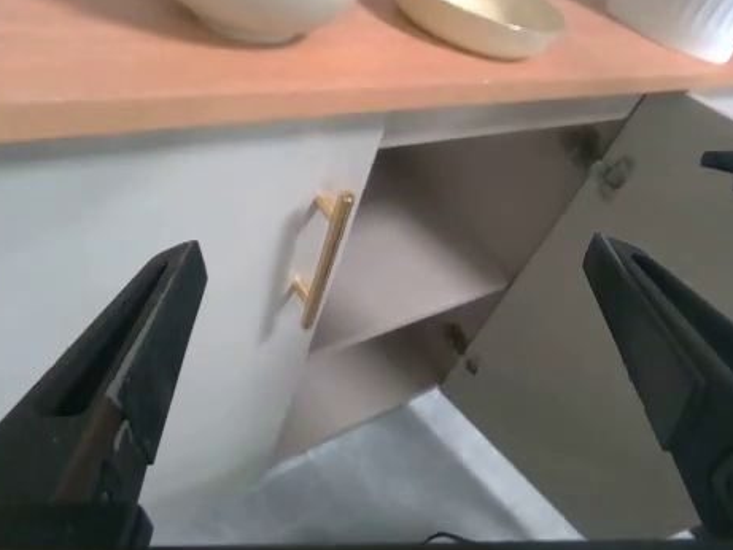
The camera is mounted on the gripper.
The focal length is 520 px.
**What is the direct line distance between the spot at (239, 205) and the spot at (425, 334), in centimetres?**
73.3

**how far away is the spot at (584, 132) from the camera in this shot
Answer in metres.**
0.647

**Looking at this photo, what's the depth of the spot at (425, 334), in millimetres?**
994

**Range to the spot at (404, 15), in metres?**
0.378

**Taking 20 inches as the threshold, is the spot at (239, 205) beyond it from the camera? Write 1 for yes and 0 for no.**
0

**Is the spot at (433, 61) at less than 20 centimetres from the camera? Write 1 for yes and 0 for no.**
0

